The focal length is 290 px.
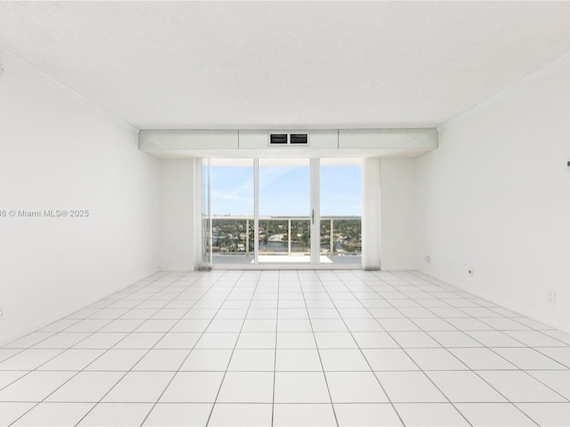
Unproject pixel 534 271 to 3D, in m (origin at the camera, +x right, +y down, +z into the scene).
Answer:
(2.52, 0.58, 2.96)

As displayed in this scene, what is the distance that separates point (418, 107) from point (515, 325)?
2.71m

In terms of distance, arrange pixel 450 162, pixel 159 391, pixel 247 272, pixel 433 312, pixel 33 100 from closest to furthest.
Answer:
pixel 159 391
pixel 33 100
pixel 433 312
pixel 450 162
pixel 247 272

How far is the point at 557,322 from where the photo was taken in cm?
272

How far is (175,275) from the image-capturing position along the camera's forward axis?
16.9 feet

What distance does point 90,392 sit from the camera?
5.79ft

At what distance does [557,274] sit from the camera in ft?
8.91

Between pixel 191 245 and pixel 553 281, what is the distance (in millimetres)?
5118

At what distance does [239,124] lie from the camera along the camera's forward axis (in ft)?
14.6

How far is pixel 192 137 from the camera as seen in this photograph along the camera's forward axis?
470 centimetres

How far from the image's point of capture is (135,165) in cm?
459

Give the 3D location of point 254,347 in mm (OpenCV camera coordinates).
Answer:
(-254, 1101, 2372)

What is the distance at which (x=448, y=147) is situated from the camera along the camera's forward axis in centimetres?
446

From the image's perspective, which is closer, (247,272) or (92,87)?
(92,87)

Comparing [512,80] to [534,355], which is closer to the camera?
[534,355]

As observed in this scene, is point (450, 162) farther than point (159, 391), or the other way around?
point (450, 162)

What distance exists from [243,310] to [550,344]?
111 inches

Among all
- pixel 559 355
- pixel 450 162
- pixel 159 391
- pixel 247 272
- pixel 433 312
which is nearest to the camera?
pixel 159 391

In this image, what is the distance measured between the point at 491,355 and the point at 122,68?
13.2 feet

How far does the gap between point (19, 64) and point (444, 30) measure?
3.60 meters

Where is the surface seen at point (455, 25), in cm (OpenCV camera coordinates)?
(126, -139, 216)

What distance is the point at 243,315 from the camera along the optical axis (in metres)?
3.13

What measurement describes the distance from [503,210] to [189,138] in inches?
175
